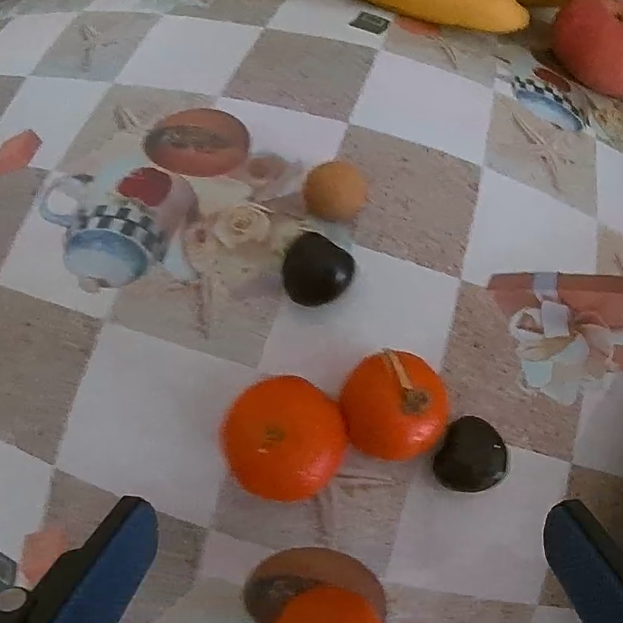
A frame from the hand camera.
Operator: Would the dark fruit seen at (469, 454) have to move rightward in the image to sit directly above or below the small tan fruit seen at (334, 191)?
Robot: no
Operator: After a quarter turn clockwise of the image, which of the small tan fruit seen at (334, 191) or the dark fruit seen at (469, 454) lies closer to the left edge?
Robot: the dark fruit
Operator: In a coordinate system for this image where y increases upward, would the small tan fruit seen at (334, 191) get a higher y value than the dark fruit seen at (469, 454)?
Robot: yes
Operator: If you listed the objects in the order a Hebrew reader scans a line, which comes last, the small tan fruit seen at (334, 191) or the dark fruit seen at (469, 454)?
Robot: the small tan fruit
